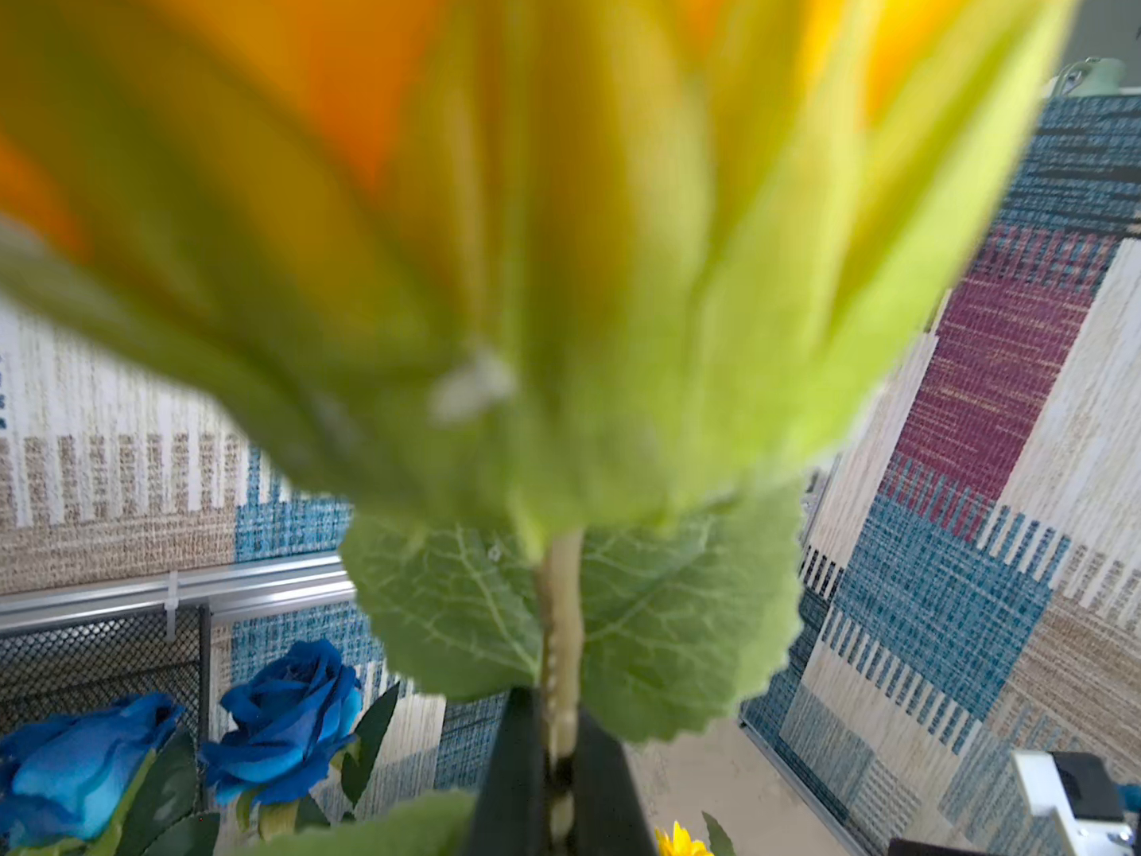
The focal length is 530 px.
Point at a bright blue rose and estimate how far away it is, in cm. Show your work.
Position in the image: (293, 710)
Opposite edges: (249, 682), (318, 780)
Size in the image = √((318 − 249)² + (780 − 682)²) = 120 px
Real size ≈ 5.5 cm
Distance = focal length × real size ÷ size in the image = 530 × 5.5 ÷ 120 = 24.3 cm
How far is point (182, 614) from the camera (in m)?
0.38
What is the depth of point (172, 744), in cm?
24.1
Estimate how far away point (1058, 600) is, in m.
0.60
